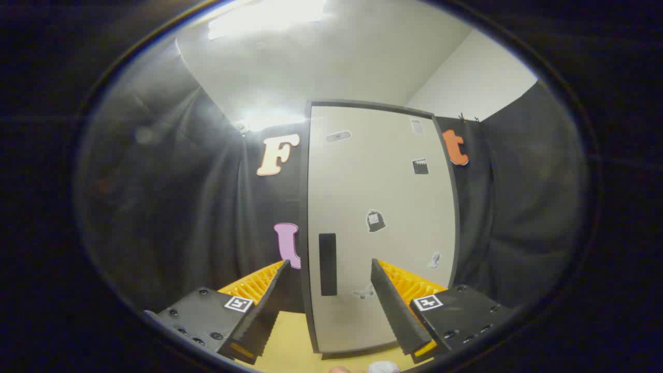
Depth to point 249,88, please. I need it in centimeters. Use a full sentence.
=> From the lens, point 249,88 is about 134.7 centimeters away.
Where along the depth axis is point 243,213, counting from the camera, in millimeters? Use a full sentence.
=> Seen from the camera, point 243,213 lies at a depth of 874 millimeters.
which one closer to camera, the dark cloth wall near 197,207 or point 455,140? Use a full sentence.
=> Depth-wise, of the dark cloth wall near 197,207 and point 455,140, the nearer is the dark cloth wall near 197,207.
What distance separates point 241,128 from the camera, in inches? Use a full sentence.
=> Point 241,128 sits 44.5 inches from the camera.
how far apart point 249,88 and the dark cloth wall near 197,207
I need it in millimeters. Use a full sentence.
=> A straight line from point 249,88 to the dark cloth wall near 197,207 would be 1597 millimeters long.
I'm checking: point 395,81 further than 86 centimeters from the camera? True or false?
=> true
